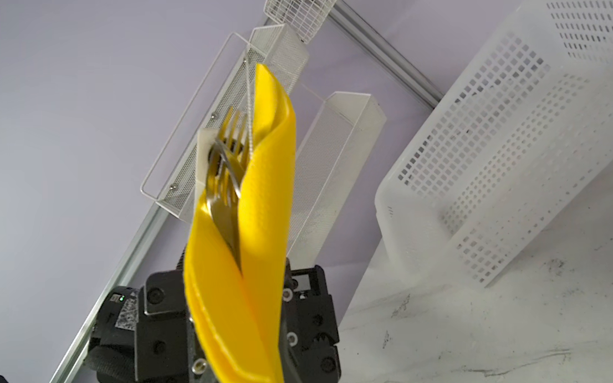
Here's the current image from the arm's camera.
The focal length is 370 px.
Question: Which is farther from the spot the photo was taken from, the surface at (219, 119) or the surface at (455, 112)?
Answer: surface at (219, 119)

Question: If I'm looking through this camera, how far away is the surface at (77, 15), in metres? Number only.
Answer: 0.676

Question: In the actual world, the surface at (369, 47) is how far from the surface at (219, 119), in metres? Number only.
Answer: 0.346

Question: I'd like the distance from the camera to the surface at (98, 29). Use metres. Number only.
Answer: 0.682

